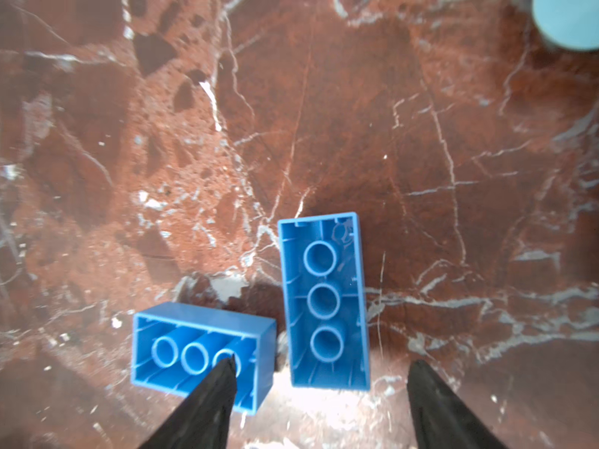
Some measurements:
Measured left/right from the fingertips, the blue brick near 184,335 sits 62 mm left.
To be level with the blue brick near 184,335, the gripper must still advance 24 mm.
